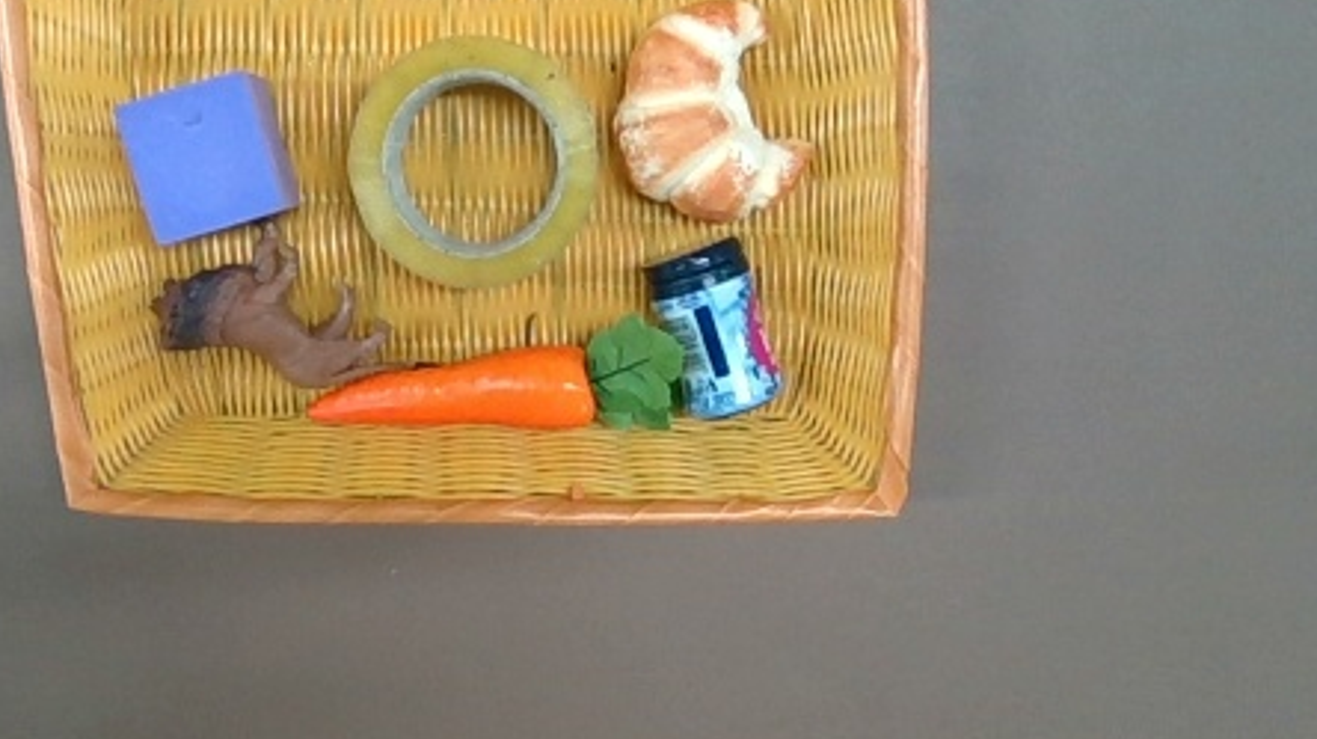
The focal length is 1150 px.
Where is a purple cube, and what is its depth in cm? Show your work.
Position in the image: (212, 161)
Edge pixels: (133, 179), (281, 135)
Size in the image = √((281 − 133)² + (179 − 135)²) = 154 px
Actual size ≈ 6.6 cm
Depth = focal length × actual size ÷ size in the image = 1150 × 6.6 ÷ 154 = 49.3 cm
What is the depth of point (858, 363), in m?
0.540
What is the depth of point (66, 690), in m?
0.603
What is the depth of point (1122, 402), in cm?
57.5
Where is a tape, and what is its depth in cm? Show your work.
Position in the image: (461, 60)
Edge pixels: (474, 37), (474, 286)
Size in the image = 286 − 37 = 249 px
Actual size ≈ 11.3 cm
Depth = focal length × actual size ÷ size in the image = 1150 × 11.3 ÷ 249 = 52.2 cm
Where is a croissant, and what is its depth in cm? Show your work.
Position in the image: (698, 155)
Edge pixels: (665, 15), (741, 215)
Size in the image = √((741 − 665)² + (215 − 15)²) = 214 px
Actual size ≈ 9.4 cm
Depth = focal length × actual size ÷ size in the image = 1150 × 9.4 ÷ 214 = 50.5 cm
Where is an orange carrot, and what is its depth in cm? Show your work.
Position in the image: (532, 387)
Edge pixels: (336, 388), (591, 388)
Size in the image = 591 − 336 = 255 px
Actual size ≈ 12.4 cm
Depth = focal length × actual size ÷ size in the image = 1150 × 12.4 ÷ 255 = 55.9 cm
